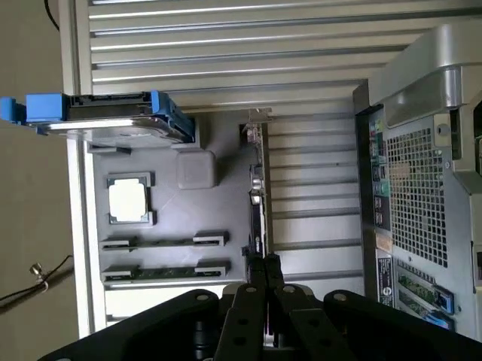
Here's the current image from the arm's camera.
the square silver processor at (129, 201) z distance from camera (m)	0.35
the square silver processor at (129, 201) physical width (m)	0.05
